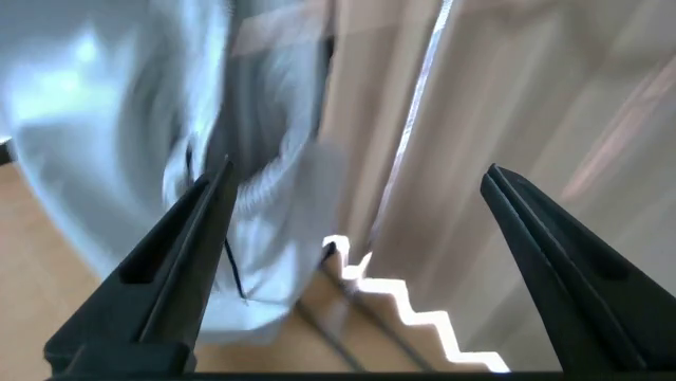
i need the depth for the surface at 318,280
Roughly 49.0in from the viewpoint.
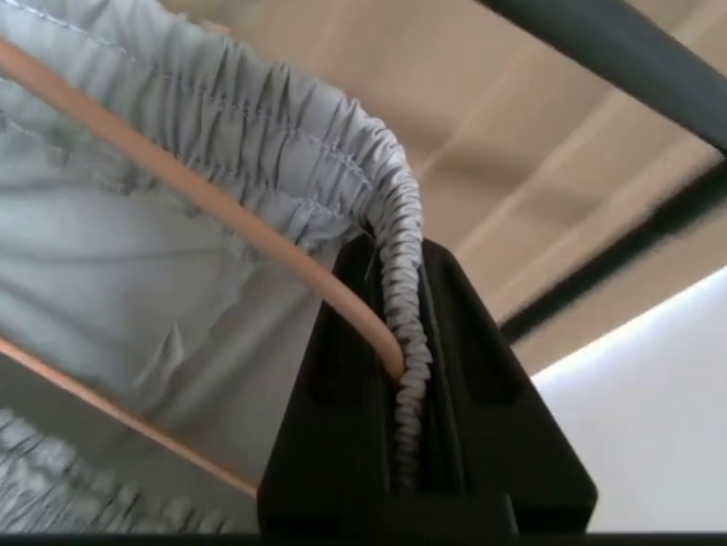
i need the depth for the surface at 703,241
Roughly 31.6in from the viewpoint.
